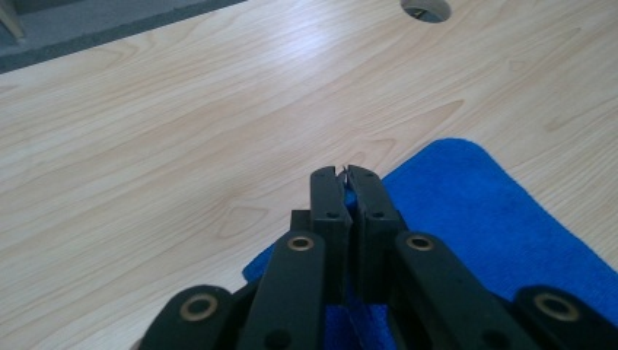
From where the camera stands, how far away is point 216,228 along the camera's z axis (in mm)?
177

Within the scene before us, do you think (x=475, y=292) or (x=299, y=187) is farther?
(x=299, y=187)

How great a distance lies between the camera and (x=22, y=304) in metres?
0.151

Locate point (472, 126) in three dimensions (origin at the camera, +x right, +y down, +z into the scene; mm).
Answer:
(119, -36, 229)

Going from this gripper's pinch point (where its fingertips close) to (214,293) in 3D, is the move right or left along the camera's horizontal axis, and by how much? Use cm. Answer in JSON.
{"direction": "left", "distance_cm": 2.8}

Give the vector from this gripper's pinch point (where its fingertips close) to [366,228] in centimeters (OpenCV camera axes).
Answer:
(0.5, 0.6, -3.4)

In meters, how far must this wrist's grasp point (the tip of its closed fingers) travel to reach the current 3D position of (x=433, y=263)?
0.052

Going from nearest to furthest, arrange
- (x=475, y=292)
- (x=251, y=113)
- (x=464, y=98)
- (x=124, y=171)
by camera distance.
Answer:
(x=475, y=292) → (x=124, y=171) → (x=251, y=113) → (x=464, y=98)

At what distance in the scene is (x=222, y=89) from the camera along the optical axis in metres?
0.229

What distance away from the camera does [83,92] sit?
21.8 centimetres

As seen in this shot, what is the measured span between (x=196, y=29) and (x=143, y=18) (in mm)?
1104

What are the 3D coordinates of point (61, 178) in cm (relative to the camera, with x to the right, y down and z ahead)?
(-14.6, 0.2, 18.4)

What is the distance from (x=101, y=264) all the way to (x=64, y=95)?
0.129 metres

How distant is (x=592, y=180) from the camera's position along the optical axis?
21.3 centimetres

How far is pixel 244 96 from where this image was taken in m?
0.226

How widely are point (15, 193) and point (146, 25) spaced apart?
115.6 centimetres

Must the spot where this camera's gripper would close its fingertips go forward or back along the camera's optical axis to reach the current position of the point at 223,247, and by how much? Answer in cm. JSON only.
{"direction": "forward", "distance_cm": 5.8}

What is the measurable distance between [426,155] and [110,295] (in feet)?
0.647

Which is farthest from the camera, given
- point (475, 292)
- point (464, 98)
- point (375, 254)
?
point (464, 98)

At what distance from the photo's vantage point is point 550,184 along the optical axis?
208mm

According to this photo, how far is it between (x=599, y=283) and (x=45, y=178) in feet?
1.043

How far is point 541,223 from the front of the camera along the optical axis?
0.189m

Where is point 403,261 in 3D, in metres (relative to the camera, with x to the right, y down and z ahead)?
(0.020, 0.018, 0.067)

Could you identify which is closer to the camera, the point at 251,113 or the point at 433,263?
the point at 433,263

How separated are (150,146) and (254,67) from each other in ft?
0.316

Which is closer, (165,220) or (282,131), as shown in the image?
(165,220)

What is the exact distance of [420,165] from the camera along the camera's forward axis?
0.669ft
